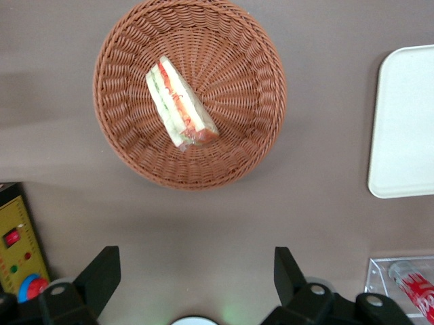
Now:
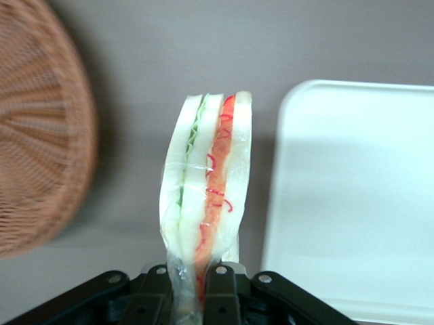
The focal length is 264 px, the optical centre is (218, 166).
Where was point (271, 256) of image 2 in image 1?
[374, 163]
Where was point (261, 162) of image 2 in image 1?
[367, 104]
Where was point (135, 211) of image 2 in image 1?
[288, 148]
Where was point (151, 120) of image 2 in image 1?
[300, 87]
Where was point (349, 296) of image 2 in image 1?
[424, 180]
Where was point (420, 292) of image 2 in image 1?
out of view
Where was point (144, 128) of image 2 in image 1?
[295, 94]
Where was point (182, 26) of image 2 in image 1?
[319, 27]
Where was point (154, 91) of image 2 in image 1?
[302, 69]
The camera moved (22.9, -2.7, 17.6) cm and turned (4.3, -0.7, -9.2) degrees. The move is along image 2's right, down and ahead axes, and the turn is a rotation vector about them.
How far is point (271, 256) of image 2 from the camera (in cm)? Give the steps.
In image 1: (374, 163)
Lens distortion: small
With the camera's turn undone = (374, 163) rotated by (-4.3, 0.7, 9.2) degrees = (376, 208)
Shift in x = 376 - 271 = 105 px
Pixels from centre = 376 - 218 = 158 px
Depth = (focal length · move right - pixels from centre · move ahead) / shift = (264 · 22.9 - 158 · 17.6) / 105 = (6045.6 - 2780.8) / 105 = 3264.8 / 105 = 31.1 cm
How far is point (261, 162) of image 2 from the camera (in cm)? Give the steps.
In image 1: (367, 104)
Lens distortion: small
With the camera's turn undone = (367, 104) rotated by (-4.3, 0.7, 9.2) degrees = (376, 149)
Shift in x = 376 - 261 = 115 px
Pixels from centre = 376 - 218 = 158 px
Depth = (focal length · move right - pixels from centre · move ahead) / shift = (264 · 22.9 - 158 · 17.6) / 115 = (6045.6 - 2780.8) / 115 = 3264.8 / 115 = 28.4 cm
